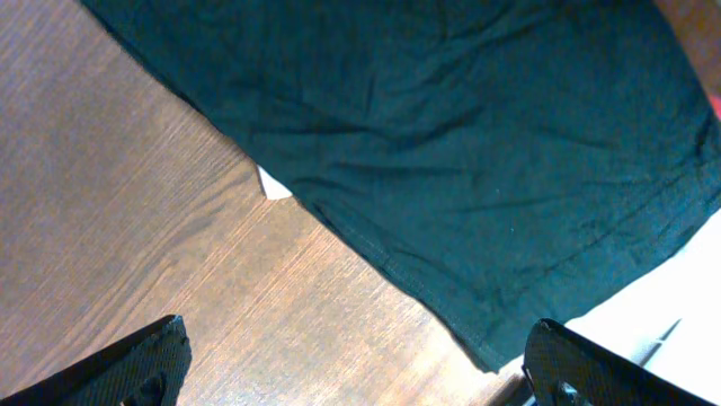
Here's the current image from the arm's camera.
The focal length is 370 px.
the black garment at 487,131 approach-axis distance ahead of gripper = 23.2 cm.
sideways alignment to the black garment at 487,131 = 10.7 cm to the right.
